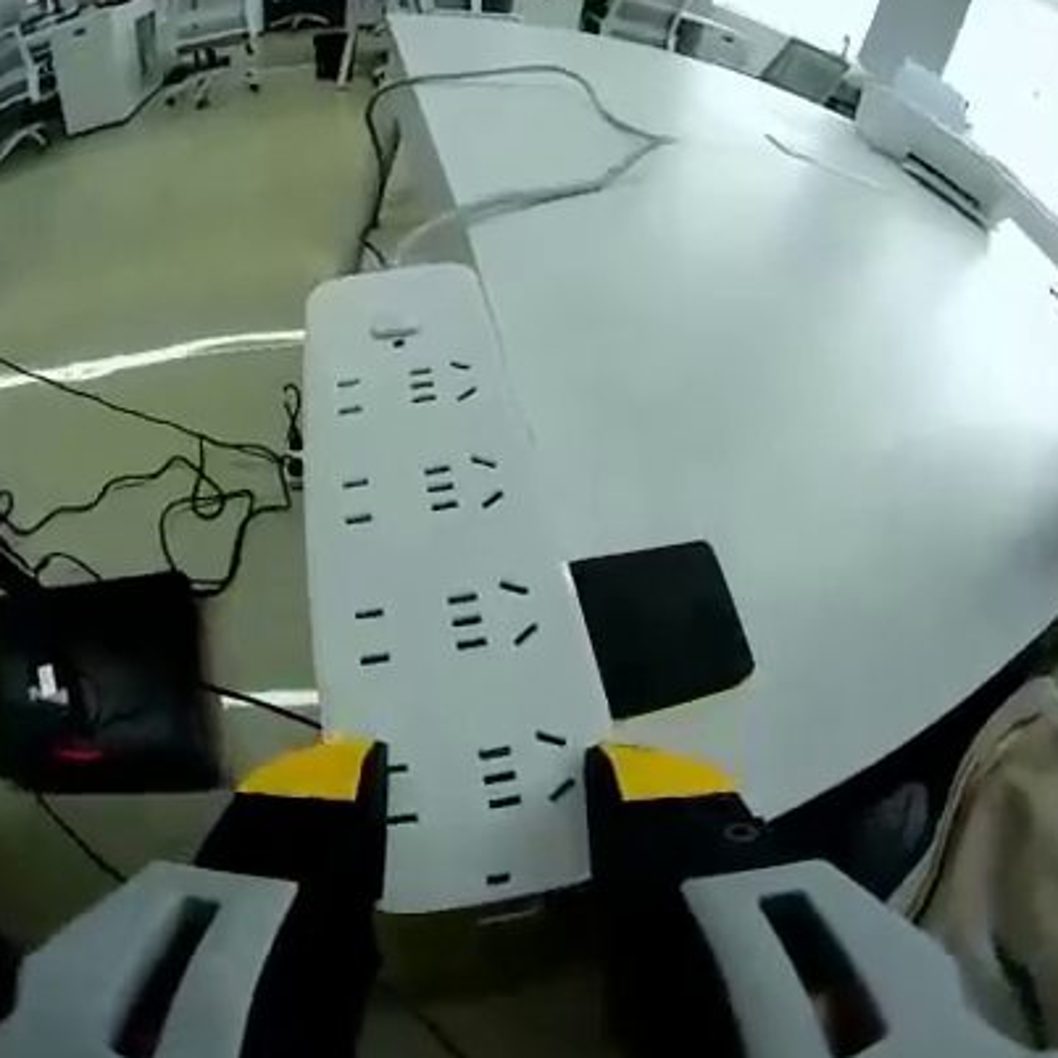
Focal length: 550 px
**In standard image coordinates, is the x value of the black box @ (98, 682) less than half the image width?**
yes

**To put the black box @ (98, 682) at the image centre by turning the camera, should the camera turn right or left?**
left

